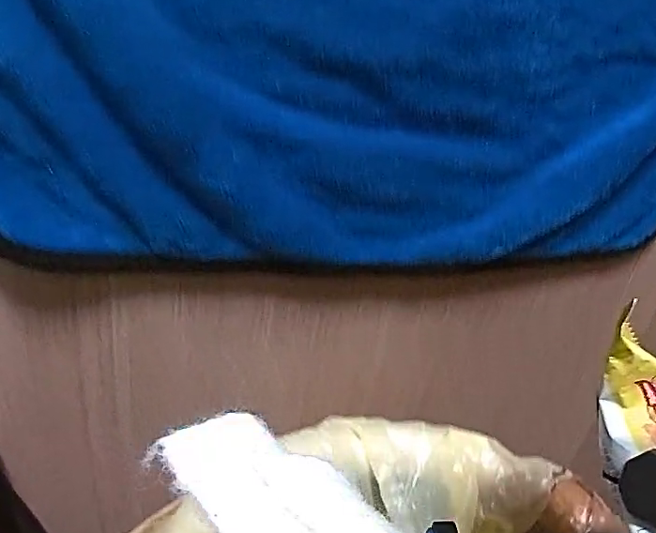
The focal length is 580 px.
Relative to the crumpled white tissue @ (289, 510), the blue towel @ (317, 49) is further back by 10.1 cm.
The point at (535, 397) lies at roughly 35.4 cm from the camera.
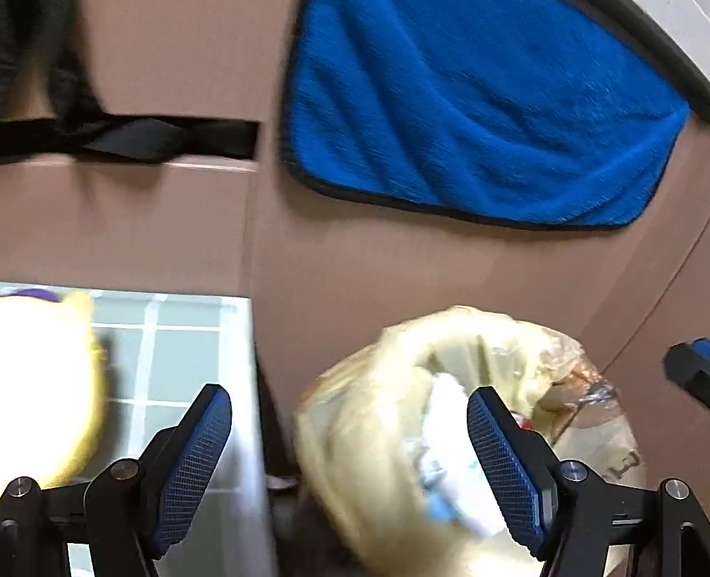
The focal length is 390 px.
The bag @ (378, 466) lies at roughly 18.7 cm from the camera.
